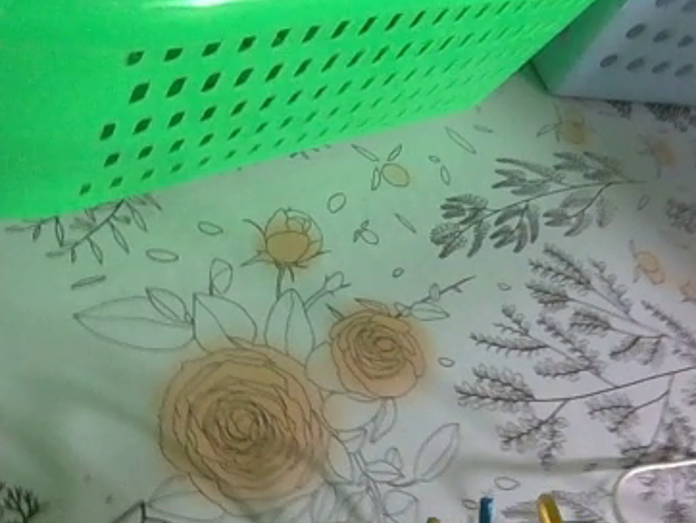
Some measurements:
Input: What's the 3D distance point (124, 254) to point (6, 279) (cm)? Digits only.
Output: 2.6
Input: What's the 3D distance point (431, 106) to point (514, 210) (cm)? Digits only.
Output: 4.4
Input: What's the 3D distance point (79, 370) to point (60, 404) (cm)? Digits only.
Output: 0.9
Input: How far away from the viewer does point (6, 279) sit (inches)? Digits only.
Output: 6.9
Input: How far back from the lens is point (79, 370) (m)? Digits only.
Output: 0.169
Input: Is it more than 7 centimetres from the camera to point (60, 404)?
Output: Yes.
